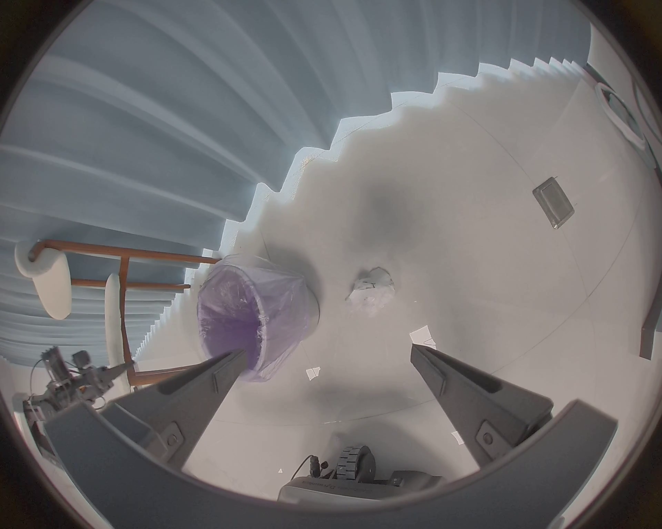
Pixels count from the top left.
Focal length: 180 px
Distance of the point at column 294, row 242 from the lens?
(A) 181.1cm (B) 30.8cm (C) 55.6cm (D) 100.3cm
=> C
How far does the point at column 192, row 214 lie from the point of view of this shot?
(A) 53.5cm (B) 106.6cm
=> A
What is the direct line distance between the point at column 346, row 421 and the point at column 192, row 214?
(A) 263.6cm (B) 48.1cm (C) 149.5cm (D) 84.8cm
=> D
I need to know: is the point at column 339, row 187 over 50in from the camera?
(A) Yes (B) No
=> B
